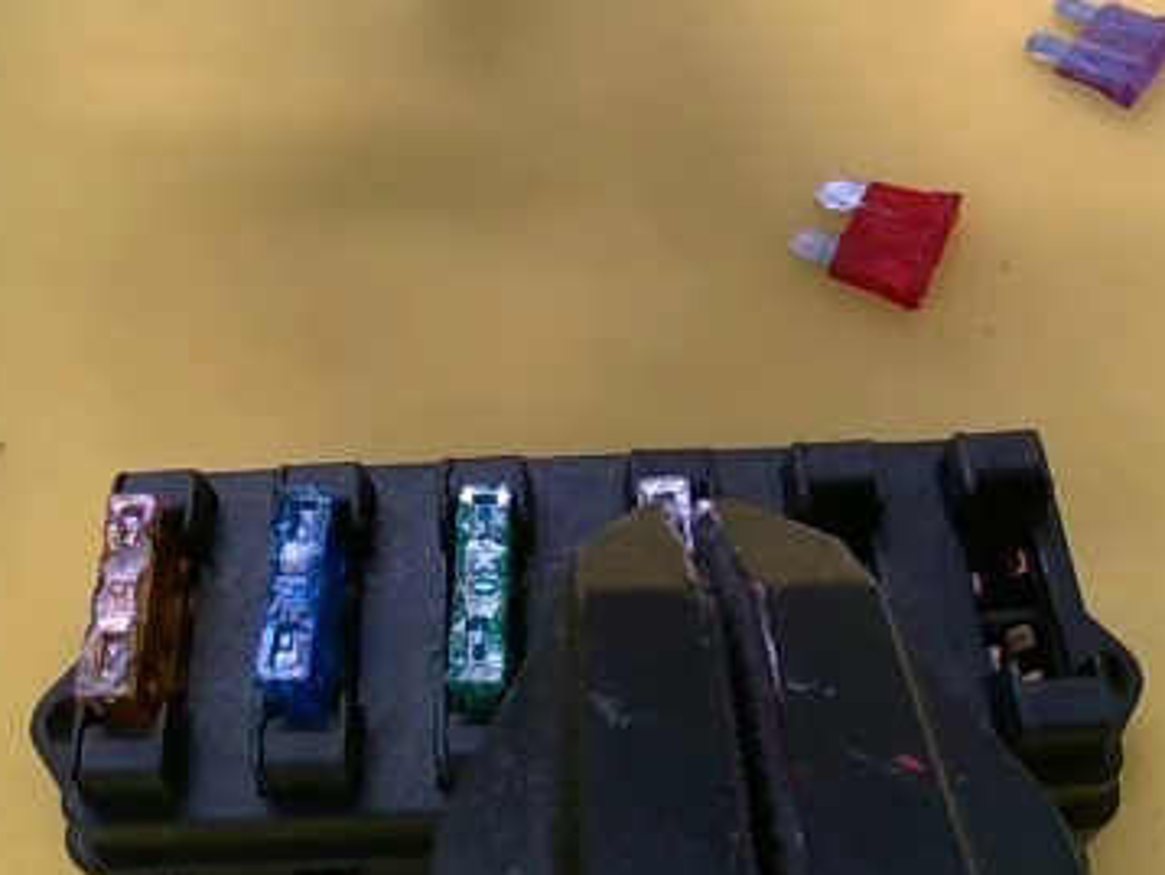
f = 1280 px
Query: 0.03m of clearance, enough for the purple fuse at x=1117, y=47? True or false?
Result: true
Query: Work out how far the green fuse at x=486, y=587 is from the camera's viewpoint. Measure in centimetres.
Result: 11.1cm
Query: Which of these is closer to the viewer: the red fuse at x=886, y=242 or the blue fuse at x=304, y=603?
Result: the blue fuse
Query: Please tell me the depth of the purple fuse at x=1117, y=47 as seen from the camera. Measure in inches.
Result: 6.9in
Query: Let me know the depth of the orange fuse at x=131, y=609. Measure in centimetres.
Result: 10.9cm
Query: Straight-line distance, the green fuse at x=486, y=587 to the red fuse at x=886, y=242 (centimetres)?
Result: 7.5cm
